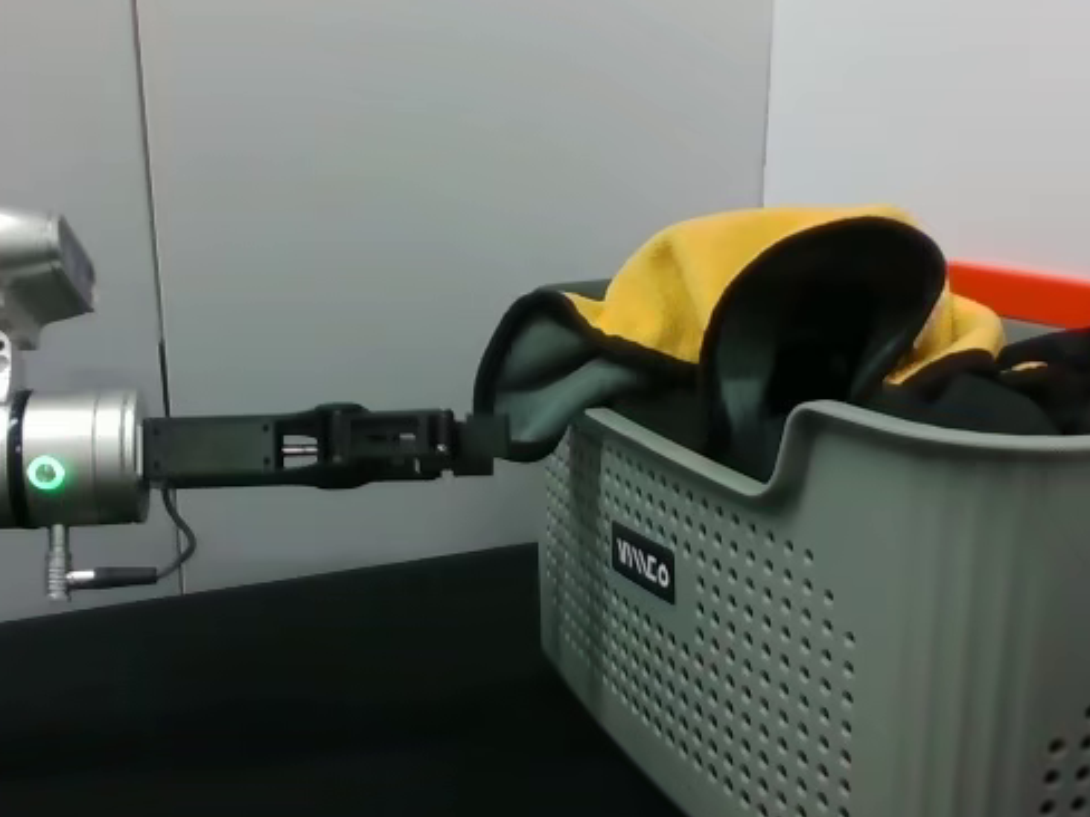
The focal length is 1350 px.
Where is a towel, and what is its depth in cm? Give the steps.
Position in the image: (751, 322)
Endpoints: (508, 452), (934, 247)
Apparent size = √((934 − 508)² + (452 − 247)²) = 473 px
Actual size ≈ 18.6 cm
Depth = focal length × actual size ÷ apparent size = 1350 × 18.6 ÷ 473 = 53.1 cm
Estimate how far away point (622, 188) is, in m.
0.844
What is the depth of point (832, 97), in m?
0.812
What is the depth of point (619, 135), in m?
0.835
